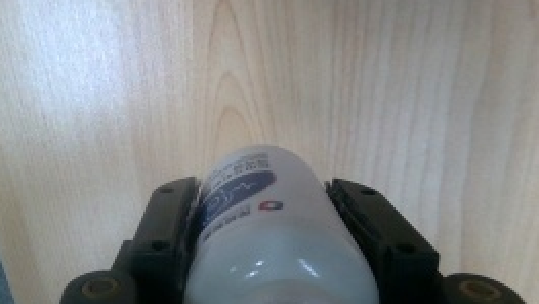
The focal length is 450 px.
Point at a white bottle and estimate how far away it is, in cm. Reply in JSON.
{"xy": [281, 300], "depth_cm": 6.4}
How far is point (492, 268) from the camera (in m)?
0.238
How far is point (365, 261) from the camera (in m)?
0.076
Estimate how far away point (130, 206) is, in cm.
22.1
